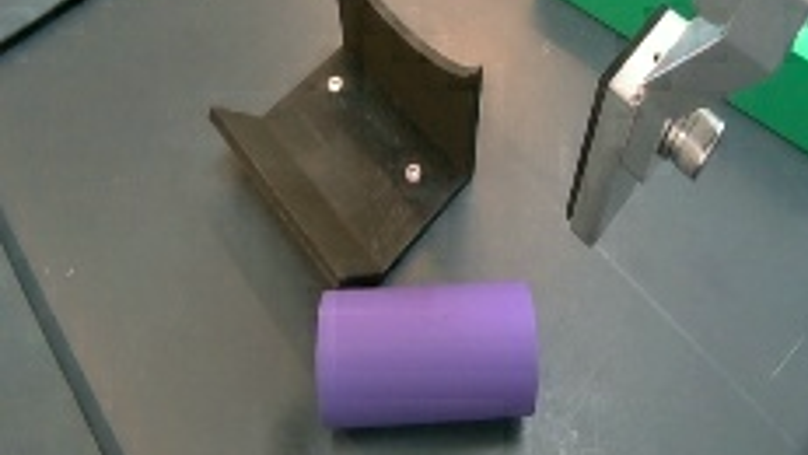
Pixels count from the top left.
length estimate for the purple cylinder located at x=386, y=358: 9.9 centimetres.
